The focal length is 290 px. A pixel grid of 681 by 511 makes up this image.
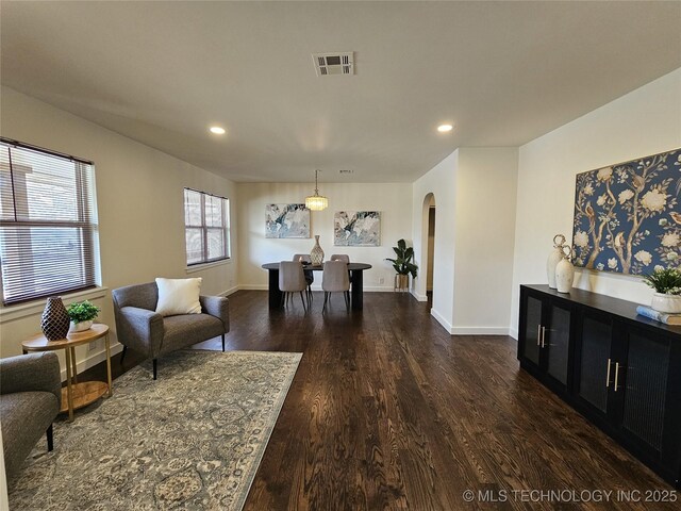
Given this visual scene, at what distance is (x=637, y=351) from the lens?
69.6 inches

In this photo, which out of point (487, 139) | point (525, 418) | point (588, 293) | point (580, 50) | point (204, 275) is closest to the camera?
point (580, 50)

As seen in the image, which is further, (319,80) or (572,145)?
(572,145)

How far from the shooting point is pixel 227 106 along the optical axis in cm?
250

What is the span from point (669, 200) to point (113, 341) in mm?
5002

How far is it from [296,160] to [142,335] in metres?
3.04

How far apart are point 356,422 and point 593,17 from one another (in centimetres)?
273

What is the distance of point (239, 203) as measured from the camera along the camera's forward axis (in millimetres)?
6648

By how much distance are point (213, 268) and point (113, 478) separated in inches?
165

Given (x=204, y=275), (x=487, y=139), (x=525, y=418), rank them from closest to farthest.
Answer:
(x=525, y=418) → (x=487, y=139) → (x=204, y=275)

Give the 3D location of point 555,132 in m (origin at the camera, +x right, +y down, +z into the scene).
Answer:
(2.23, -1.27, 2.98)

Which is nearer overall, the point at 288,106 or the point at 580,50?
the point at 580,50

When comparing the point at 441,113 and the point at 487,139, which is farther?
the point at 487,139

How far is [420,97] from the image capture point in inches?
90.7

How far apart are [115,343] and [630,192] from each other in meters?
5.00

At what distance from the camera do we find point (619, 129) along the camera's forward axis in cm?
229

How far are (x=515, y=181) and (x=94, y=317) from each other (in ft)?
15.0

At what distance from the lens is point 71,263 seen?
8.98 feet

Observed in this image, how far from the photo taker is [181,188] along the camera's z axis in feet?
14.6

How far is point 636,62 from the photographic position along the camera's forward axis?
5.95 feet

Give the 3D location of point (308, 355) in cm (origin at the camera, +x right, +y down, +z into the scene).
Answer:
(-36, 110, 319)

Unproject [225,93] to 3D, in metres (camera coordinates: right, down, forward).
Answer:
(-0.91, -1.27, 2.26)

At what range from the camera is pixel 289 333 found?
385cm
